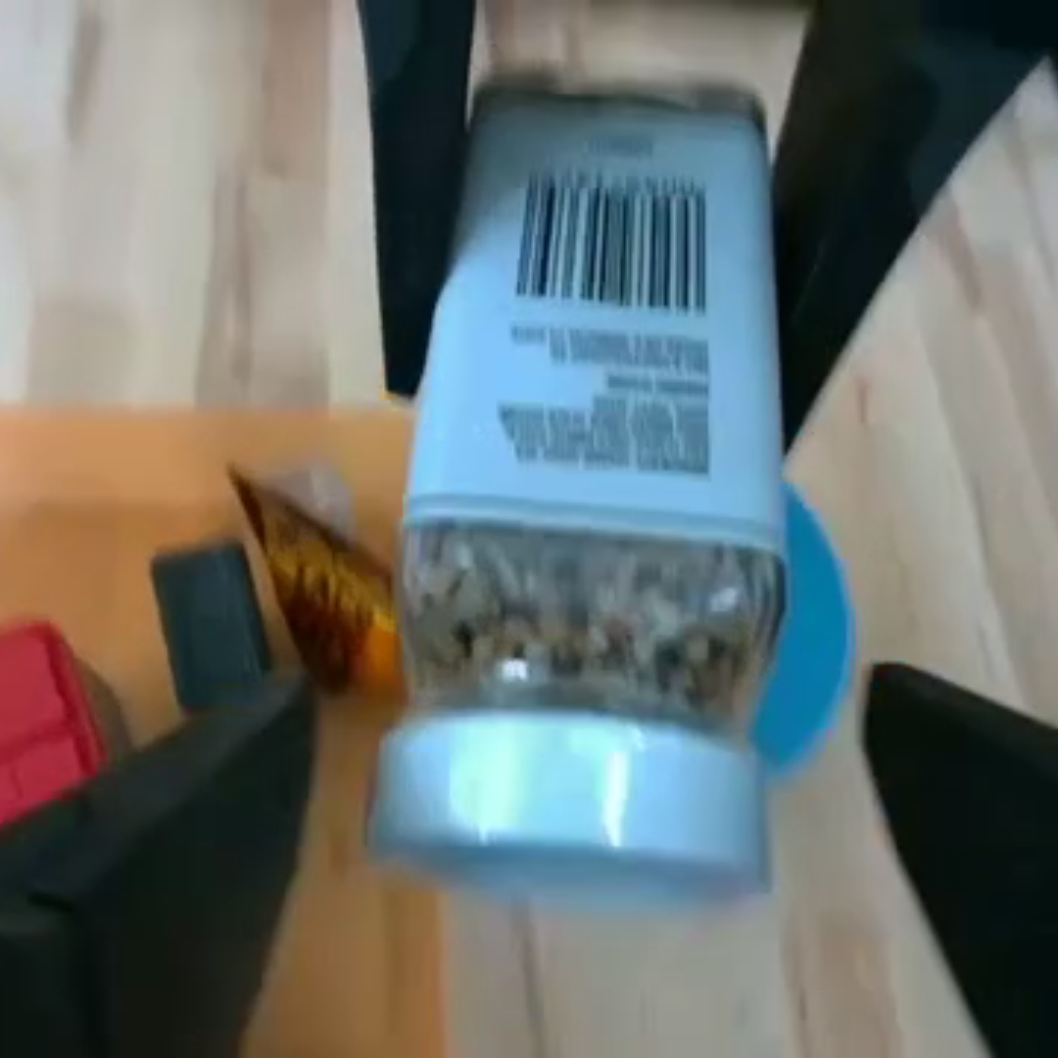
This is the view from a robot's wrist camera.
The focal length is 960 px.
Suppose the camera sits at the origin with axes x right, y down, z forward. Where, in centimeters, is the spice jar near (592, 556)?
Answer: (0.9, 0.2, 10.1)
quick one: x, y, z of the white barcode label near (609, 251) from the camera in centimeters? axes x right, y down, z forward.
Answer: (1.3, -3.6, 11.9)
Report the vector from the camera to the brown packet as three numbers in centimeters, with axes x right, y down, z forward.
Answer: (-6.1, 1.4, 33.3)
